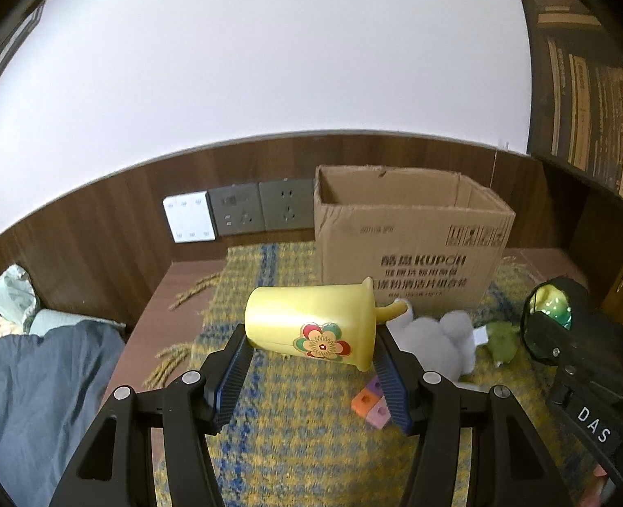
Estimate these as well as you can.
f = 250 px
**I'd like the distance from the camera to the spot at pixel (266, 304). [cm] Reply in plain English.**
The spot at pixel (266, 304) is at a depth of 10.4 centimeters.

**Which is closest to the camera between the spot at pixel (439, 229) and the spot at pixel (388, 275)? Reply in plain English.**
Of the spot at pixel (439, 229) and the spot at pixel (388, 275), the shallower in depth is the spot at pixel (439, 229).

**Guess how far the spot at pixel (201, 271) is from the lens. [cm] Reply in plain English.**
The estimated depth of the spot at pixel (201, 271) from the camera is 42.9 centimeters.

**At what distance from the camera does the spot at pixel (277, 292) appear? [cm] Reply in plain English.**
The range from the camera to the spot at pixel (277, 292) is 10.9 centimeters.

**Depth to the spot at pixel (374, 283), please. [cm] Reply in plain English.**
The spot at pixel (374, 283) sits 27.9 centimeters from the camera.

